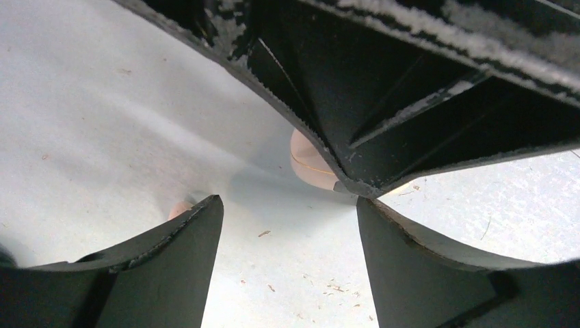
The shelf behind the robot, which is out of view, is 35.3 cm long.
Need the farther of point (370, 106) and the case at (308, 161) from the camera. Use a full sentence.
Of point (370, 106) and the case at (308, 161), the camera is farther from the case at (308, 161).

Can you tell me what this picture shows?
Two black gripper fingers reach over a pale, crumb-speckled surface, with a large black ribbed object across the top partly hiding a rounded beige item.

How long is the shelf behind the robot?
35.3 cm

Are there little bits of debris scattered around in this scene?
Yes, small brownish bits are scattered about.

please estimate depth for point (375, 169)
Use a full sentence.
The distance between the lens and point (375, 169) is 3.7 inches.

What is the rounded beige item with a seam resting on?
It is resting on the pale, flat surface.

